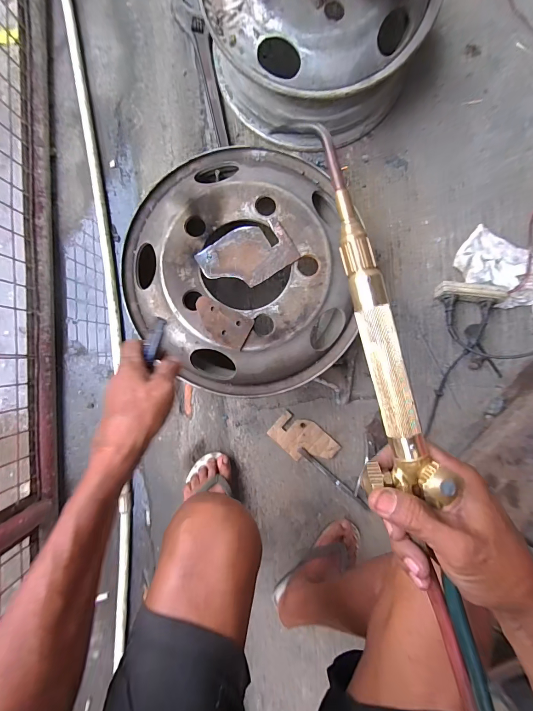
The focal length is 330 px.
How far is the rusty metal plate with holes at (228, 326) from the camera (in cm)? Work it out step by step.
Opposite edges: (195, 305), (250, 333)
Actual size ≈ 9.8 cm
Size in pixels = √((250 − 195)² + (333 − 305)²) = 62 px
Depth = focal length × actual size / size in pixels = 330 × 9.8 / 62 = 52.2 cm
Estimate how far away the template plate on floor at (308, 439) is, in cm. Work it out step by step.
Opposite edges: (282, 414), (332, 458)
Actual size ≈ 15.0 cm
Size in pixels = √((332 − 282)² + (458 − 414)²) = 67 px
Depth = focal length × actual size / size in pixels = 330 × 15.0 / 67 = 73.9 cm
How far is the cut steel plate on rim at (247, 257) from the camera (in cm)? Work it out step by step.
Opposite edges: (204, 276), (282, 225)
Actual size ≈ 15.0 cm
Size in pixels = √((282 − 204)² + (276 − 225)²) = 93 px
Depth = focal length × actual size / size in pixels = 330 × 15.0 / 93 = 53.2 cm
